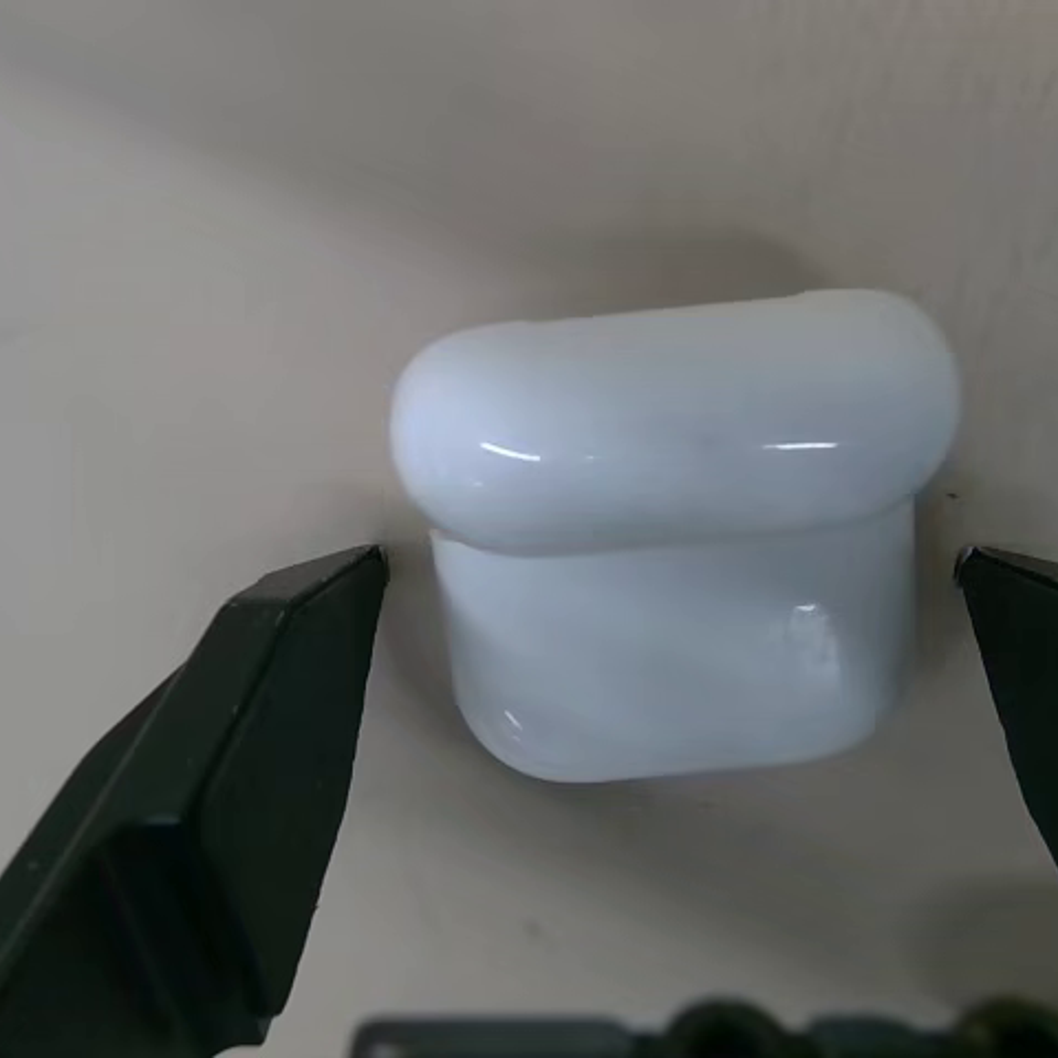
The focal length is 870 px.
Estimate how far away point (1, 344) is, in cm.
9.7
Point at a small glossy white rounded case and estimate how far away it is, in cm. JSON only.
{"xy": [664, 497], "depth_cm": 7.3}
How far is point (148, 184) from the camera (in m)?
0.094
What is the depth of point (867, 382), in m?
0.070
